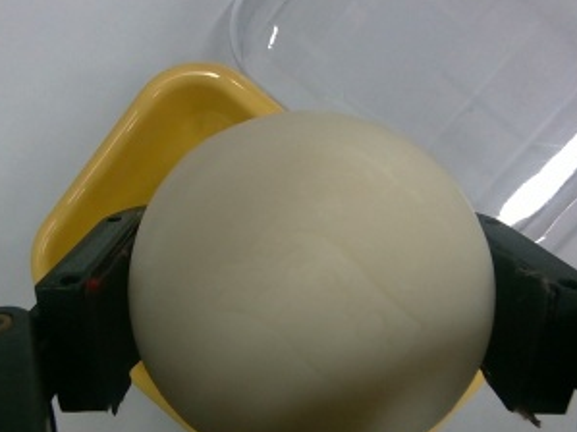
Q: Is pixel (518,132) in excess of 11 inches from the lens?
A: no
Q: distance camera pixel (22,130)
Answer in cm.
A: About 16.2 centimeters from the camera.
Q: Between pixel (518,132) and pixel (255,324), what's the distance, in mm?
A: Roughly 131 millimeters.
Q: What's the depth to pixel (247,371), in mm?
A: Roughly 64 millimeters from the viewpoint.
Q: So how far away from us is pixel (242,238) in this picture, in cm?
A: Roughly 6.5 centimeters from the viewpoint.
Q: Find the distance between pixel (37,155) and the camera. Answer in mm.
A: 162 millimeters or so.
